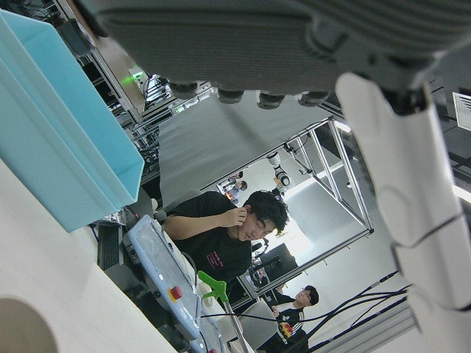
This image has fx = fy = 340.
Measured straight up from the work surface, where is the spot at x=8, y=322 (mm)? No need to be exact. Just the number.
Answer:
0
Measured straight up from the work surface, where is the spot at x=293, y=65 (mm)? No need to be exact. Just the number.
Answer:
323
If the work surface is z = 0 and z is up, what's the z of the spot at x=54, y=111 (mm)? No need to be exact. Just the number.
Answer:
100
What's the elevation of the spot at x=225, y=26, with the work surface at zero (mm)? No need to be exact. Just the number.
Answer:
312
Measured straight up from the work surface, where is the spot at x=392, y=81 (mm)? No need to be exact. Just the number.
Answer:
336
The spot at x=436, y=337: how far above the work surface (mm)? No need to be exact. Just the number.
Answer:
324
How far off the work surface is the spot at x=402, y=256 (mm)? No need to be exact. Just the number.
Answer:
325
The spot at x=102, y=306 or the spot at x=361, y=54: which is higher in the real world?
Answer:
spot at x=361, y=54
